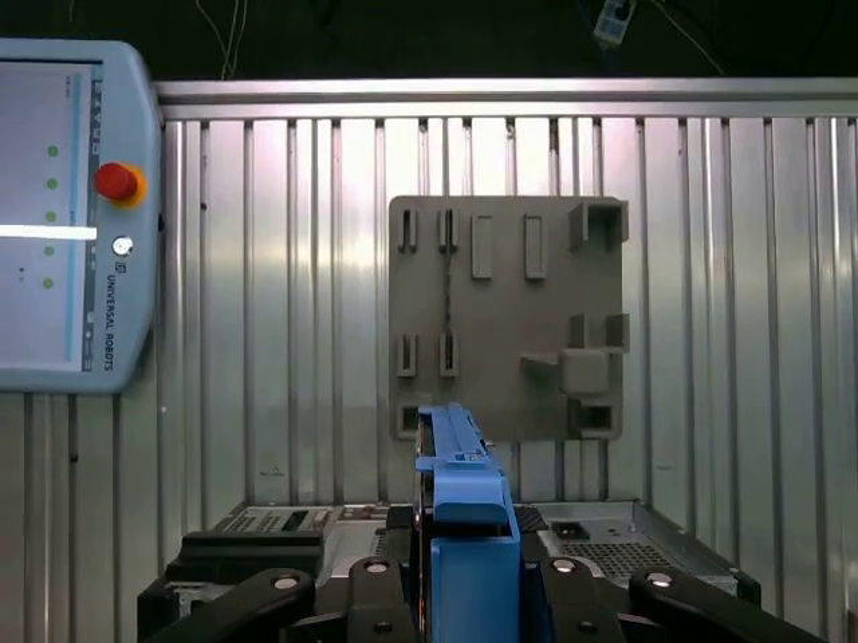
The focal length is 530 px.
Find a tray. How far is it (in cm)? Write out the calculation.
Location: (502, 315)
Edge pixels: (508, 197), (508, 440)
Span in the image = 440 - 197 = 243 px
True span ≈ 21.6 cm
Depth = focal length * true span / span in the image = 530 * 21.6 / 243 = 47.1 cm
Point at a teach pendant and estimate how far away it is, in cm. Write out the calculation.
Location: (66, 213)
Edge pixels: (80, 40), (80, 393)
Span in the image = 393 - 40 = 353 px
True span ≈ 29.7 cm
Depth = focal length * true span / span in the image = 530 * 29.7 / 353 = 44.6 cm
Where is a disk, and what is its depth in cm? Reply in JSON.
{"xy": [463, 516], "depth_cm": 12.9}
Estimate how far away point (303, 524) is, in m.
0.419
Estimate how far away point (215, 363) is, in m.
0.480
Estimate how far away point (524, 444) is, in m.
0.479
